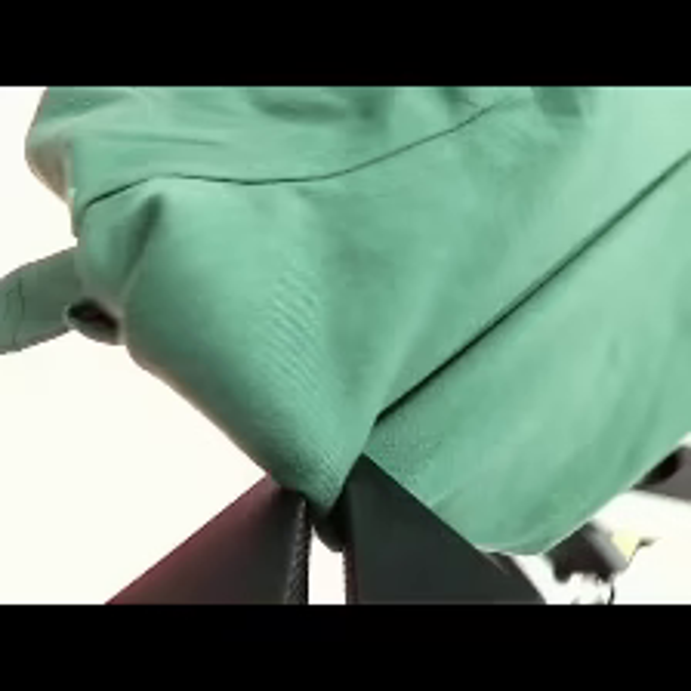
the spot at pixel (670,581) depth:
0.866 m.
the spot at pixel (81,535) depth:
0.538 m.
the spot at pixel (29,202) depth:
0.579 m.
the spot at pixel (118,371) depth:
0.585 m.
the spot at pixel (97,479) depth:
0.555 m.
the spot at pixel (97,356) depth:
0.578 m.
